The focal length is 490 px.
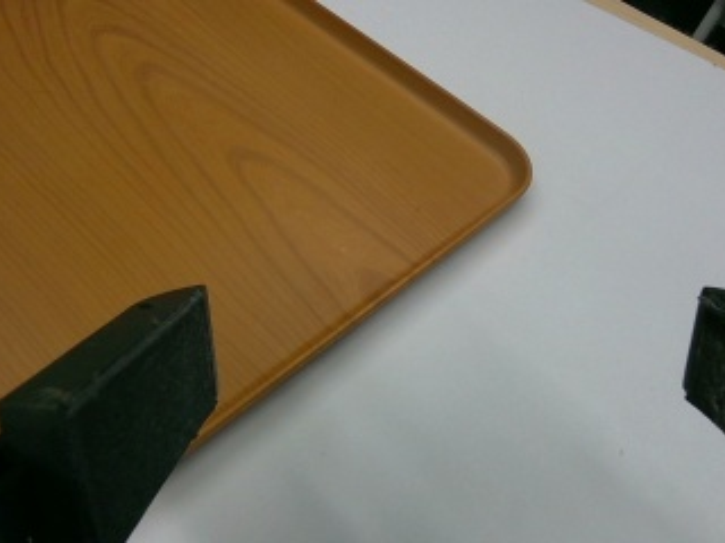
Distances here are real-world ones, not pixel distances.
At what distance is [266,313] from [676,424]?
0.17m

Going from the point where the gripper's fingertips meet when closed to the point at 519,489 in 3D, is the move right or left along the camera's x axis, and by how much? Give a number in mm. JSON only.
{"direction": "right", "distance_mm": 38}

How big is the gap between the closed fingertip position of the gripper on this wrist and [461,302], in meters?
0.11

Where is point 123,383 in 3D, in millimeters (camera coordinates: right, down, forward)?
(-31, 15, 67)

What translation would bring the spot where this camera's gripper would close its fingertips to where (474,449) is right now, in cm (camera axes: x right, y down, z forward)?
(2.3, 6.0, 6.9)

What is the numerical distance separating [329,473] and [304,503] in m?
0.01

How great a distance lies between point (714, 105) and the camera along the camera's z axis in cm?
33.4

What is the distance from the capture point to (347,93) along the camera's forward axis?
294 mm

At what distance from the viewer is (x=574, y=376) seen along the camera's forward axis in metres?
0.20

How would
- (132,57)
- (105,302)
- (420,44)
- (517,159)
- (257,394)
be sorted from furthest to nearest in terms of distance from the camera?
(420,44), (132,57), (517,159), (105,302), (257,394)

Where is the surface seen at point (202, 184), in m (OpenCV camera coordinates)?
(-0.075, -0.041, 0.241)

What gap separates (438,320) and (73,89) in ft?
0.74

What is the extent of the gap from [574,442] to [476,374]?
4.5cm

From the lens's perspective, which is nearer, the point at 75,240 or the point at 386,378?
the point at 386,378

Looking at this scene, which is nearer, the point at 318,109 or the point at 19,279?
the point at 19,279

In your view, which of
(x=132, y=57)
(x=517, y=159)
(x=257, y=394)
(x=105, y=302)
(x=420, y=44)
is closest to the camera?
(x=257, y=394)

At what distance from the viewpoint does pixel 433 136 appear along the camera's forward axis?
27.8 cm

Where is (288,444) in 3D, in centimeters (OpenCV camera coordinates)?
(-2.5, 6.1, 17.6)

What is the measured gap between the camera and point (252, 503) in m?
0.16

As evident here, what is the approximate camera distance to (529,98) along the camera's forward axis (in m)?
0.32

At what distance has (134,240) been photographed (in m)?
0.22

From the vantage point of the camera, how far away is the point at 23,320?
19.3 cm

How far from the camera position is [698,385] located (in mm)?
83

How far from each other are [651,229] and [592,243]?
0.04m

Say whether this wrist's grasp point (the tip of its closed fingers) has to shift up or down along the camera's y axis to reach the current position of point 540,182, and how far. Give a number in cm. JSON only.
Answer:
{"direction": "up", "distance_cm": 5.7}

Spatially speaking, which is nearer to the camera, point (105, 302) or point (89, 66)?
point (105, 302)

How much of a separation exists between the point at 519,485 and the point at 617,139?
0.23 meters
